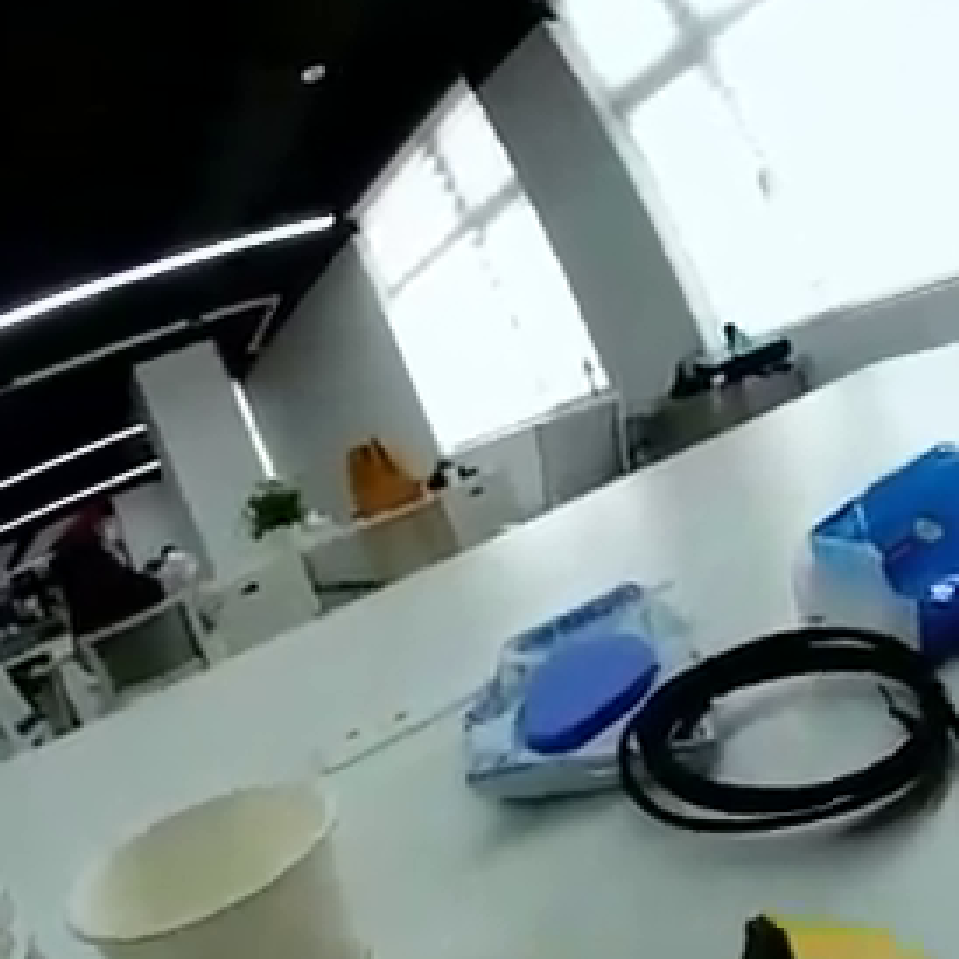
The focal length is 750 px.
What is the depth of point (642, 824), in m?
0.254
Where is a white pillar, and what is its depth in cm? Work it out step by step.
Pixel: (187, 393)
Edge pixels: (165, 476), (251, 444)
Apparent span = √((251 − 165)² + (476 − 444)²) = 92 px
True span ≈ 67.9 cm
Depth = focal length × true span / apparent span = 750 × 67.9 / 92 = 553.5 cm
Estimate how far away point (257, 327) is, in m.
5.725
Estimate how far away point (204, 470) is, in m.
5.264
